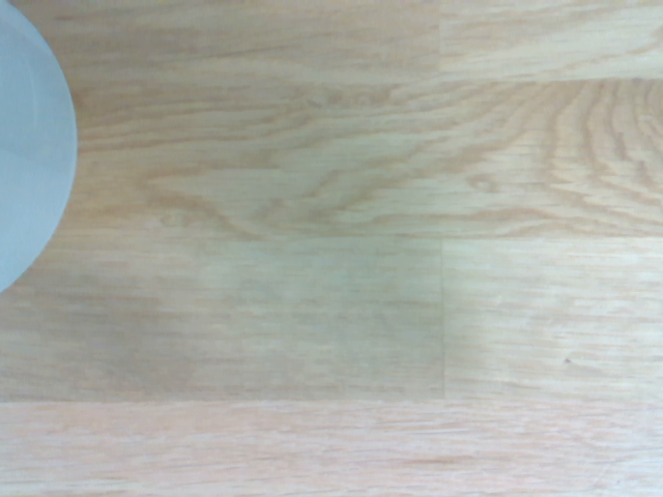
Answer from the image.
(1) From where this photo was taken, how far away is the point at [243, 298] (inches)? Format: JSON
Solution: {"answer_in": 8.0}
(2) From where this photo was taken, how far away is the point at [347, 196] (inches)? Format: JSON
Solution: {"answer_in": 8.0}
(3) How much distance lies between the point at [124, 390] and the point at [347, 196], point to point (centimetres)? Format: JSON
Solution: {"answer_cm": 9.5}
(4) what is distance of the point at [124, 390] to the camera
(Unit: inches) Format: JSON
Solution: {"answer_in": 8.0}
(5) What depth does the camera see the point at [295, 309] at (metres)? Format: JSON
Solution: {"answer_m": 0.203}
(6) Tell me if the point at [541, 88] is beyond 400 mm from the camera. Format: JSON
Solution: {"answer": false}
